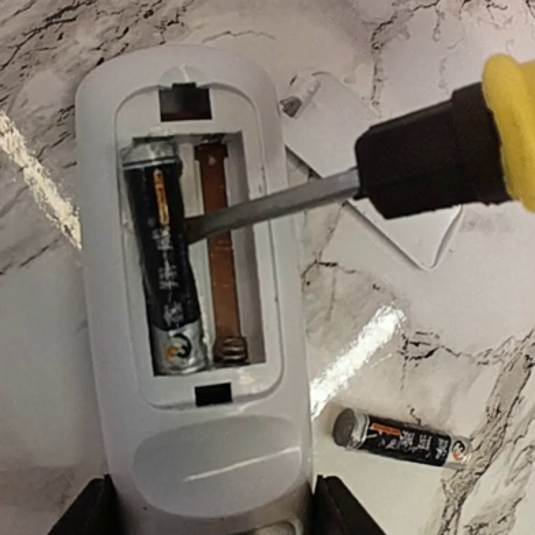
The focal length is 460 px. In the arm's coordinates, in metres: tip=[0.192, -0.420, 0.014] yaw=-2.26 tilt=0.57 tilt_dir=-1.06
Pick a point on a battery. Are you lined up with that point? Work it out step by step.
Battery: at (152, 163)
Going straight down, the gripper lands at: (215, 501)
Error right in the image ~ -0.014 m
Error up in the image ~ 0.070 m
Image right, in the arm's axes = (cos(yaw), sin(yaw)) = (cos(-2.26), sin(-2.26)) = (-0.636, -0.772)
Image up, in the arm's axes = (-sin(yaw), cos(yaw)) = (0.772, -0.636)
Move = error right * image right + error up * image up = -0.014 * (-0.636, -0.772) + 0.070 * (0.772, -0.636) = (0.063, -0.034) m
Goal = tip + move = (0.192, -0.420) + (0.063, -0.034) = (0.255, -0.454) m
Distance to move = sqrt(0.063**2 + (-0.034)**2) = 0.072 m
Lined up (within 0.02 m)? 0.072 >= 0.02, so no
